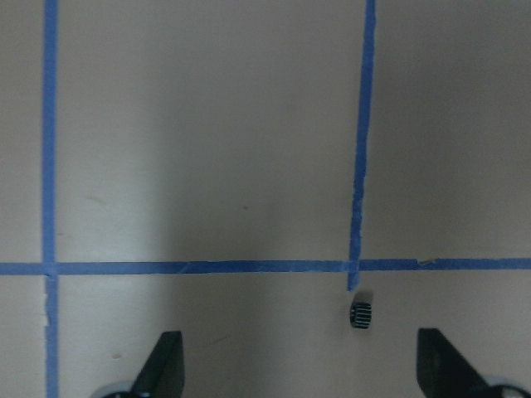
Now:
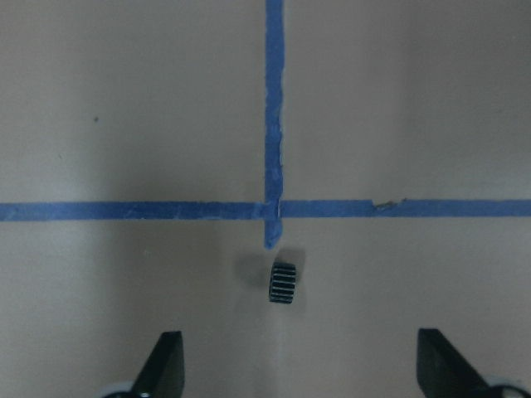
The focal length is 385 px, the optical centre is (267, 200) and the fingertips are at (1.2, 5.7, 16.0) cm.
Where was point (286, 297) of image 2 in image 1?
[365, 323]
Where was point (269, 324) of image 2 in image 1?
[349, 343]
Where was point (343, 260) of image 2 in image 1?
[397, 299]
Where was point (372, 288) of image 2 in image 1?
[416, 318]
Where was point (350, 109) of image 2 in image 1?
[405, 201]
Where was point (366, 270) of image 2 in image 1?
[412, 306]
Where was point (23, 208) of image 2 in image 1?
[192, 265]
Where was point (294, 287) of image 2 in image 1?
[370, 317]
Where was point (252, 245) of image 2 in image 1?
[339, 288]
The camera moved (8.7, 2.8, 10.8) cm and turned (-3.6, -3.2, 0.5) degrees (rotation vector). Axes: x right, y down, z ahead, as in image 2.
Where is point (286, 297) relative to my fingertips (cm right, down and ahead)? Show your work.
Match in image 1: (365, 323)
Lens distortion: small
With the camera's turn undone = (365, 323) rotated by (3.6, 3.2, -0.5) degrees = (387, 298)
Parallax in x = 387 - 286 = 101 px
Pixels from centre = 387 - 267 = 120 px
Depth = (focal length * move right - pixels from centre * move ahead) / parallax = (385 * 8.7 - 120 * 10.8) / 101 = (3349.5 - 1296) / 101 = 2053.5 / 101 = 20.3 cm
Right of the camera = (x - centre x) * depth / focal length = (286 - 267) * 20.3 / 385 = 1.0 cm
Down from the camera = (y - centre y) * depth / focal length = (297 - 200) * 20.3 / 385 = 5.1 cm
Offset = (right, down, depth) - fingertips = (1.0, 5.1, 20.3) - (1.2, 5.7, 16.0) = (-0.2, -0.6, 4.3) cm
Between the fingers? no
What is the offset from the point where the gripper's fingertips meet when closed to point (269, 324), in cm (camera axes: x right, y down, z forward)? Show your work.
Match in image 1: (349, 343)
Lens distortion: small
With the camera's turn undone = (349, 343) rotated by (3.6, 3.2, -0.5) degrees = (371, 317)
Parallax in x = 371 - 269 = 102 px
Pixels from centre = 371 - 267 = 104 px
Depth = (focal length * move right - pixels from centre * move ahead) / parallax = (385 * 8.7 - 104 * 10.8) / 102 = (3349.5 - 1123.2) / 102 = 2226.3 / 102 = 21.8 cm
Right of the camera = (x - centre x) * depth / focal length = (269 - 267) * 21.8 / 385 = 0.1 cm
Down from the camera = (y - centre y) * depth / focal length = (324 - 200) * 21.8 / 385 = 7.0 cm
Offset = (right, down, depth) - fingertips = (0.1, 7.0, 21.8) - (1.2, 5.7, 16.0) = (-1.1, 1.3, 5.8) cm
Between the fingers? no
